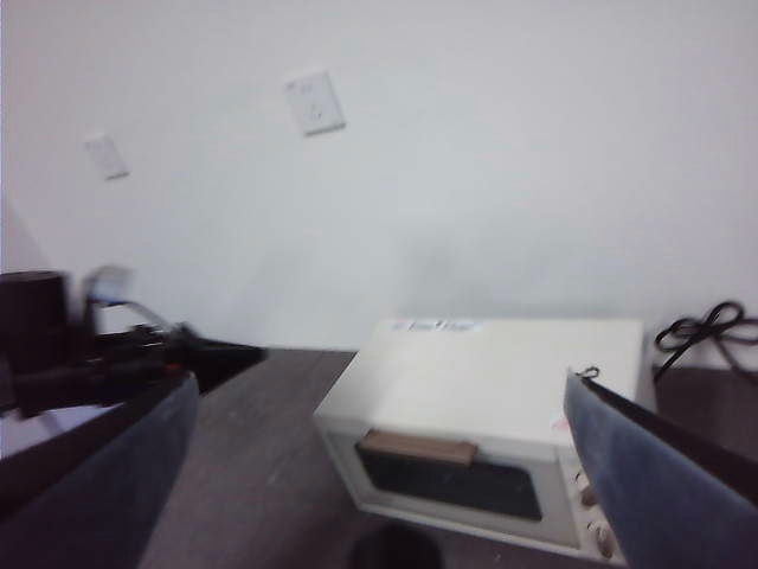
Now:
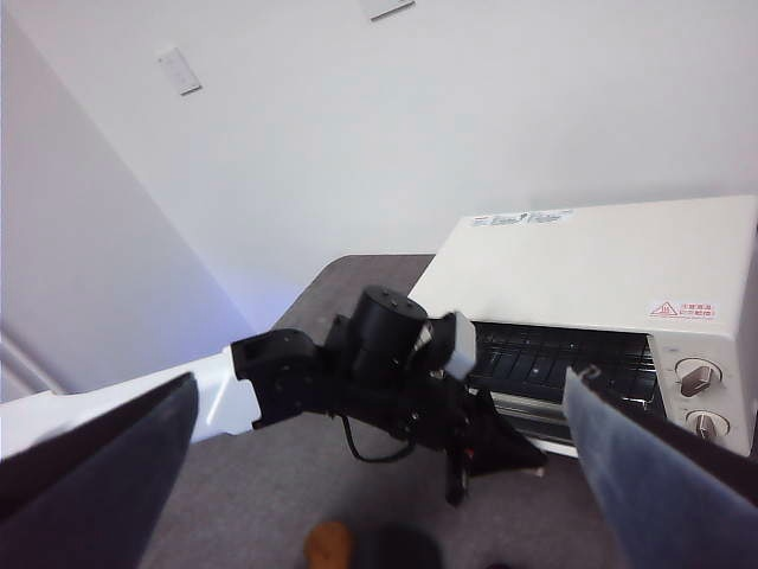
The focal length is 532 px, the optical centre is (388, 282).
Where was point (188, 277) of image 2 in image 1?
hidden
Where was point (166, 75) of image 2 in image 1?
[92, 159]
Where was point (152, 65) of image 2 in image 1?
[78, 148]
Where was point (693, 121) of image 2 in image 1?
[586, 249]
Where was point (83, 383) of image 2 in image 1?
out of view
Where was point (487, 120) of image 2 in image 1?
[408, 231]
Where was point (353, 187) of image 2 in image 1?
[276, 282]
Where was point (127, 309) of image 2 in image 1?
hidden
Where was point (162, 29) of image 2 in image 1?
[95, 116]
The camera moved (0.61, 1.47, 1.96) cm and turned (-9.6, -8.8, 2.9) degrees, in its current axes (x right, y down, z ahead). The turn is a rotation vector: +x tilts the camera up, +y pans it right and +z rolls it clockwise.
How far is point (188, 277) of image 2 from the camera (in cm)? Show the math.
Match in image 1: hidden, so can't triangulate
Depth ≈ 165.2 cm
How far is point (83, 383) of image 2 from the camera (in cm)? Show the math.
Match in image 1: out of view, so can't triangulate
Depth ≈ 144.4 cm
